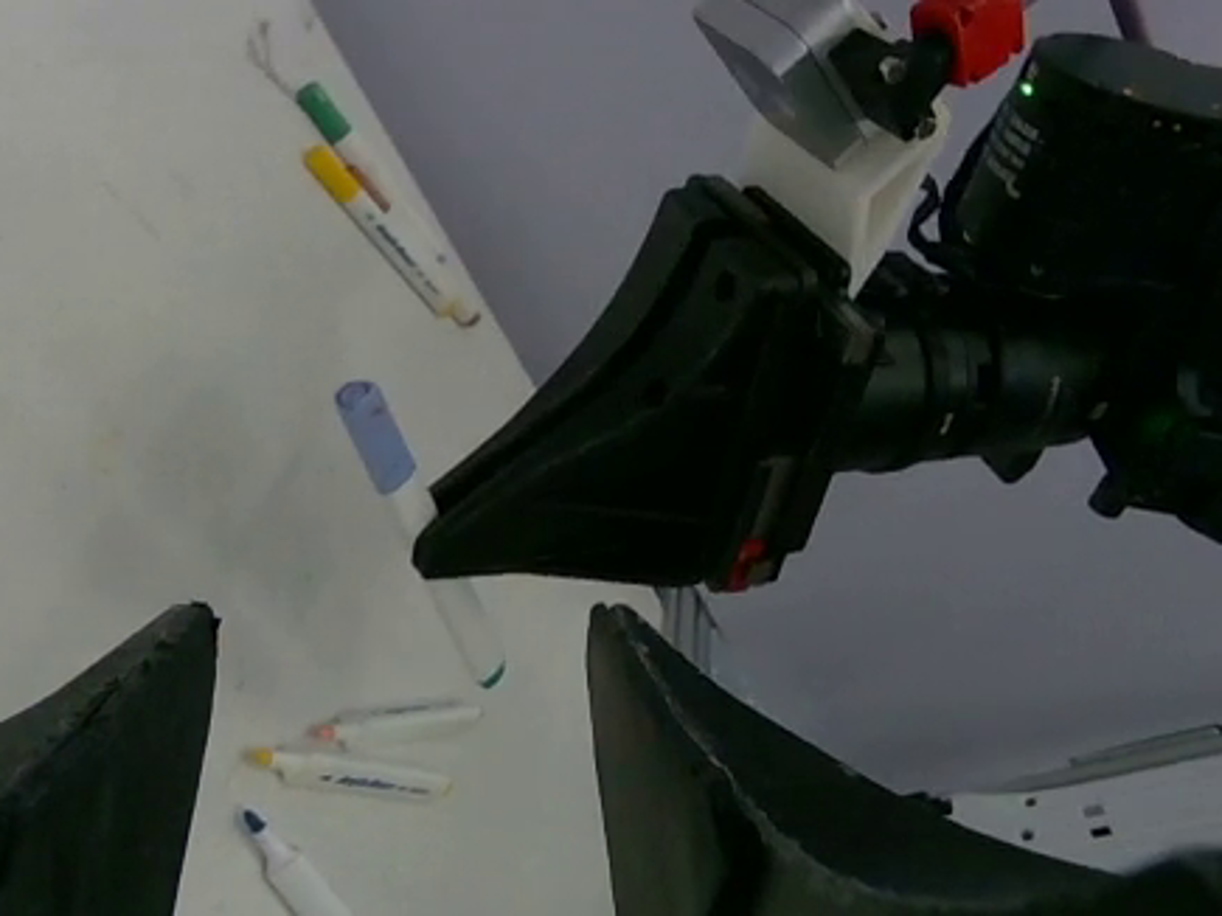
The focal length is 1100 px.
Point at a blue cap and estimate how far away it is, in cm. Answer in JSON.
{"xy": [366, 420], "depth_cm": 27.5}
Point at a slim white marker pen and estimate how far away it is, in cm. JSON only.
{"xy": [293, 875], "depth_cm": 34.2}
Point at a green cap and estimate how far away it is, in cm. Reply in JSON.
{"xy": [310, 96], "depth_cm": 54.5}
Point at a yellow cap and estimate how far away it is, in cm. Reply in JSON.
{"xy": [341, 186], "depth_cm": 53.7}
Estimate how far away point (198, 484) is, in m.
0.37
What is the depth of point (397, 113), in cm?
67.0
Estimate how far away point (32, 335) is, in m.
0.33
